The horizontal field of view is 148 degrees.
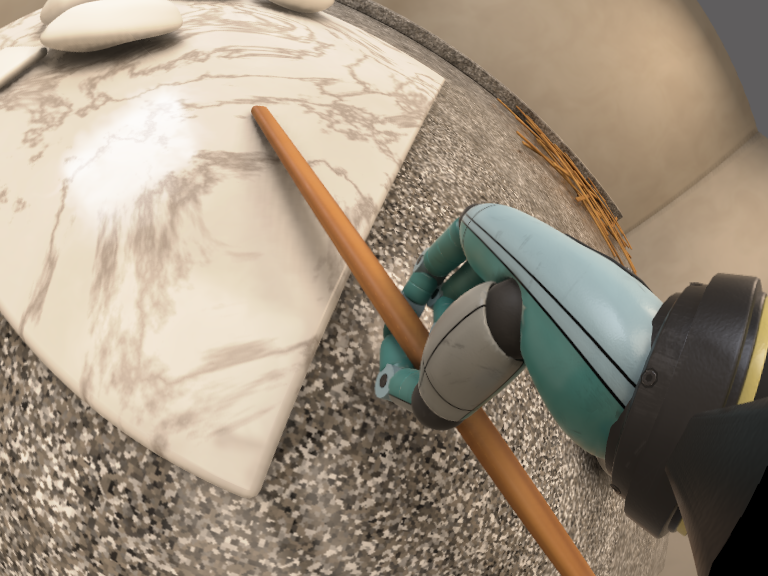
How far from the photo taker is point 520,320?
0.258ft

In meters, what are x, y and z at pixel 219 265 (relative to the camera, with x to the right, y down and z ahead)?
(-0.120, -0.016, 0.193)

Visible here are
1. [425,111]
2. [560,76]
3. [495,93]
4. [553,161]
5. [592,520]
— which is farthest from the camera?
[560,76]

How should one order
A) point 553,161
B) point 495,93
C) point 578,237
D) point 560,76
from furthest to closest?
point 560,76, point 495,93, point 553,161, point 578,237

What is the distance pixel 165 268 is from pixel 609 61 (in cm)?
250.4

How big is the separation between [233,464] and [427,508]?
16.0 centimetres

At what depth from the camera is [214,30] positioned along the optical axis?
339 millimetres

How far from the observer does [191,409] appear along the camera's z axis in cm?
14.3

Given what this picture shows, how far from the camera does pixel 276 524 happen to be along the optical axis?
5.72 inches

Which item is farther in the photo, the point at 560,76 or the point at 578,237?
the point at 560,76

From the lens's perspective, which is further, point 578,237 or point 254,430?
point 578,237

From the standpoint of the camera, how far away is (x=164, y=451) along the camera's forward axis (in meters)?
0.12

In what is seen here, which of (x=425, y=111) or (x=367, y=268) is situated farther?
(x=425, y=111)

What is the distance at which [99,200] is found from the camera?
154mm

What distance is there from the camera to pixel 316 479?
175 millimetres

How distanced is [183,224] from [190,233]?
1.1cm

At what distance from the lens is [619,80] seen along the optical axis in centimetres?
125.0

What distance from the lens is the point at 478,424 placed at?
142 millimetres

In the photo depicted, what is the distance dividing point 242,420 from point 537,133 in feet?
5.08

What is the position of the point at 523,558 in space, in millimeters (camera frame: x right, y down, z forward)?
(155, 301, 206)

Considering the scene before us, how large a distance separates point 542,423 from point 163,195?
47.0cm

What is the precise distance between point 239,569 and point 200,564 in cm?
2.7

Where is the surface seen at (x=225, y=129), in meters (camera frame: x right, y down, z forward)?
(-0.167, -0.167, 0.251)
